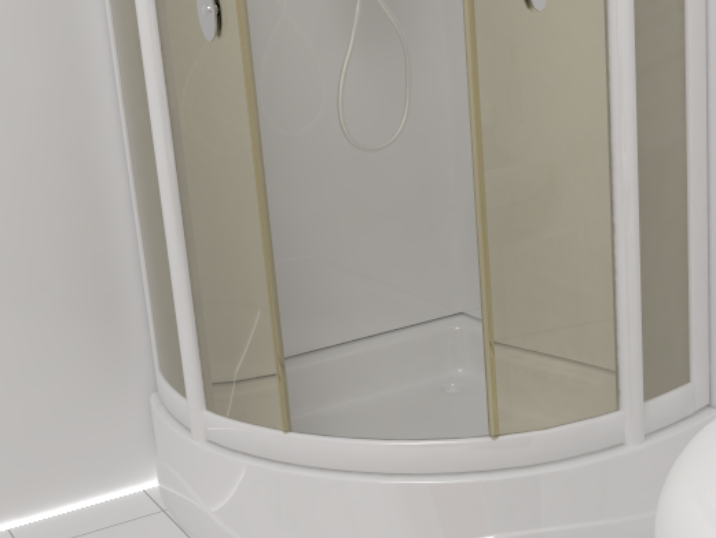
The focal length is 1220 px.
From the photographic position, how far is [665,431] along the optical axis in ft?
7.96

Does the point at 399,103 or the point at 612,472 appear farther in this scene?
the point at 399,103

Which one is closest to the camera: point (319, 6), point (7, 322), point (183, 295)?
point (183, 295)

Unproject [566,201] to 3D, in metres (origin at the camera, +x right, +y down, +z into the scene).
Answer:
(0.37, -0.12, 2.21)

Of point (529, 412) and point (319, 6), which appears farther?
point (319, 6)

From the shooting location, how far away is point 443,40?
305cm

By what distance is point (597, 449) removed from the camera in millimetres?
2342

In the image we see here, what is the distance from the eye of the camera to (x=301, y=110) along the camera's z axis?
2.89 m

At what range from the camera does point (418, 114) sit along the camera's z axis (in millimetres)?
3057

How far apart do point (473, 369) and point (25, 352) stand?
1.14 meters

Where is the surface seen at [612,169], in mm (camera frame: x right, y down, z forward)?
(452, -177, 2241)

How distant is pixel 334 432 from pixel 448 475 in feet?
1.99

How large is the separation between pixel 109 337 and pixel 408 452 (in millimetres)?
850

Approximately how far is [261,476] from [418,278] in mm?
903

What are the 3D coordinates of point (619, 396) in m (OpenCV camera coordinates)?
(0.49, 0.24, 2.36)

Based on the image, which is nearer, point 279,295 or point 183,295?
point 183,295

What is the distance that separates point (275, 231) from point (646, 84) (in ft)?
3.31

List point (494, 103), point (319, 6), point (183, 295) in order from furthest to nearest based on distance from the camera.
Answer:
point (319, 6) > point (183, 295) > point (494, 103)

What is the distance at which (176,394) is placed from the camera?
8.63 ft

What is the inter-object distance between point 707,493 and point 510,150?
100 centimetres

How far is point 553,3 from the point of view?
2.12 metres

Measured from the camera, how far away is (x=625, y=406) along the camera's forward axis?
235cm

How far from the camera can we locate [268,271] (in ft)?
7.50
